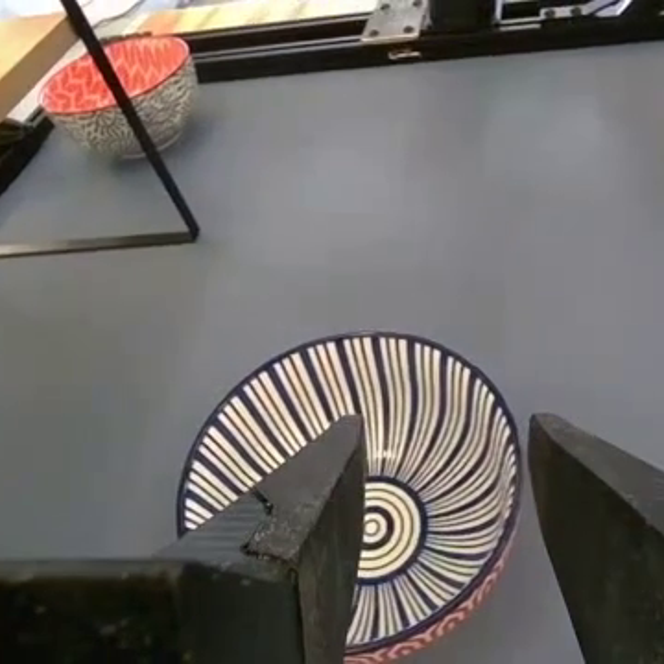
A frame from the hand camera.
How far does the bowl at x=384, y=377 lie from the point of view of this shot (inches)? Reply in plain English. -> The camera is separated from the bowl at x=384, y=377 by 9.8 inches.
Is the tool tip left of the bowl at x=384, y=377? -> no
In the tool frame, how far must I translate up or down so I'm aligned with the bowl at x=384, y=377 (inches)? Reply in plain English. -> The TCP, moving up or down in the end effector's frame to center on the bowl at x=384, y=377, needs to go 1.8 inches down.
